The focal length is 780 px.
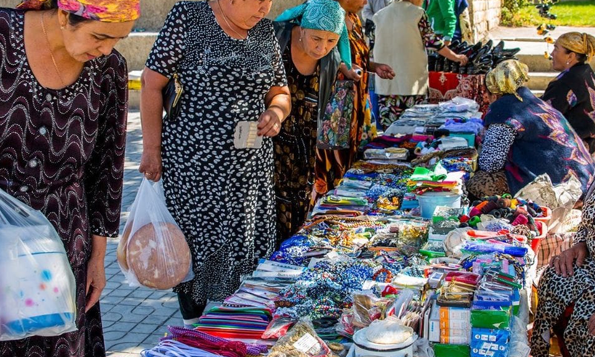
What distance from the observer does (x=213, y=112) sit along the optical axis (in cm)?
348

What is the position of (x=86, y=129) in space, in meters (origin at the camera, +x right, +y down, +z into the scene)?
(-0.66, -0.15, 2.48)

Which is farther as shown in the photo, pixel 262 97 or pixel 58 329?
pixel 262 97

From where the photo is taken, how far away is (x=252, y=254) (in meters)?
3.75

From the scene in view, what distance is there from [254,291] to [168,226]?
57 cm

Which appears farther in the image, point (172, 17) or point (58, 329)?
point (172, 17)

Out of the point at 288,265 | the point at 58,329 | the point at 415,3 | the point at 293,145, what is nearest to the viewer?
the point at 58,329

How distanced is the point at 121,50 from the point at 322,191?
776 centimetres

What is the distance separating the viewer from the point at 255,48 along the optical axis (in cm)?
352

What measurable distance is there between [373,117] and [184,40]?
189 inches

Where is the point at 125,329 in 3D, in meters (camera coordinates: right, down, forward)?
(-1.02, 0.91, 4.70)

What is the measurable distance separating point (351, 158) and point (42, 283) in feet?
12.1

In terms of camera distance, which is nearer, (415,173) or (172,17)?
(172,17)

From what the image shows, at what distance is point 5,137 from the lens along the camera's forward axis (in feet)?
7.64

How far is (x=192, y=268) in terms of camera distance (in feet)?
12.3

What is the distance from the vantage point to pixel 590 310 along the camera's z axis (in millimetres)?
3122

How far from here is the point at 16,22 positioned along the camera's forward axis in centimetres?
233

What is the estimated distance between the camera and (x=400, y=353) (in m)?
2.39

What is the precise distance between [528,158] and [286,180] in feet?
4.85

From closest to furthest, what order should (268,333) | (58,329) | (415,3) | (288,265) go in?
(58,329) < (268,333) < (288,265) < (415,3)

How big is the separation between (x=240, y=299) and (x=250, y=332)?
293mm

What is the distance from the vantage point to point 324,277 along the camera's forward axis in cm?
316

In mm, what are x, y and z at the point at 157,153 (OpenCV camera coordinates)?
(-638, -112, 3605)
